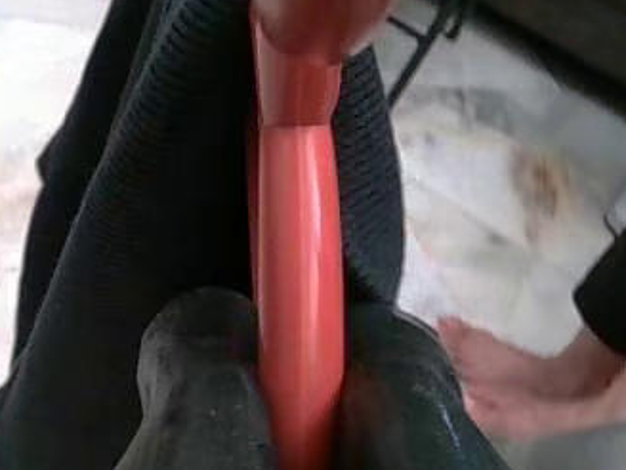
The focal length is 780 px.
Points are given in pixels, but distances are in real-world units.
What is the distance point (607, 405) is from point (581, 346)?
4.25 inches

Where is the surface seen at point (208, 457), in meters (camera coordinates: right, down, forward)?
(-0.008, 0.018, 0.061)

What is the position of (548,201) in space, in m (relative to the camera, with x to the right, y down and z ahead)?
(0.403, -0.055, 1.392)

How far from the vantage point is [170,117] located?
0.093 metres

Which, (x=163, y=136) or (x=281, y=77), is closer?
(x=281, y=77)

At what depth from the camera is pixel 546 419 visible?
93.0 cm

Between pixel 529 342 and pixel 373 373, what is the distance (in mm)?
1156

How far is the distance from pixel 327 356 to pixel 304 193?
0.053 feet

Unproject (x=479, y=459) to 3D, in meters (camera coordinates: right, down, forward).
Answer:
(0.014, 0.018, 0.063)

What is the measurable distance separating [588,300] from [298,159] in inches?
37.05

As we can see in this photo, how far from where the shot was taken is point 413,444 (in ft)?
0.209

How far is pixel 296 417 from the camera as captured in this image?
0.073 m

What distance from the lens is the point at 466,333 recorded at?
1102 mm

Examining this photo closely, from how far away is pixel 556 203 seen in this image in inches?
54.87

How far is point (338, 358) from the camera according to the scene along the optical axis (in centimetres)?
7.7

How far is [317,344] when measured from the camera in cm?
7.5

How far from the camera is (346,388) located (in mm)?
76

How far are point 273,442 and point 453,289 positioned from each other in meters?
1.143
